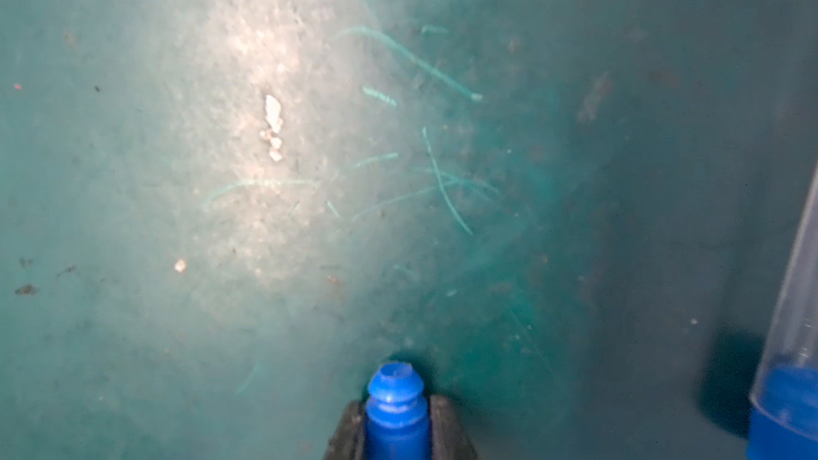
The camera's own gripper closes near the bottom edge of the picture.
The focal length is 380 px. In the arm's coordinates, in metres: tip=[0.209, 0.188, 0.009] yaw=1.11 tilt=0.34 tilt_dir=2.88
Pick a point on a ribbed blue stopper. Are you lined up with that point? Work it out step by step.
Ribbed blue stopper: pixel (396, 442)
Going straight down, the gripper lands at: (391, 426)
Offset right in the image ~ 0.003 m
Offset up in the image ~ 0.004 m
Image right, in the arm's axes = (cos(yaw), sin(yaw)) = (cos(1.11), sin(1.11)) = (0.445, 0.896)
Image up, in the arm's axes = (-sin(yaw), cos(yaw)) = (-0.896, 0.445)
Move = offset right * image right + offset up * image up = 0.003 * (0.445, 0.896) + 0.004 * (-0.896, 0.445) = (-0.002, 0.004) m
New position = tip + move = (0.209, 0.188) + (-0.002, 0.004) = (0.207, 0.192) m
Distance to move = sqrt((-0.002)**2 + 0.004**2) = 0.004 m
Lined up (within 0.02 m)? 0.004 < 0.02, so yes
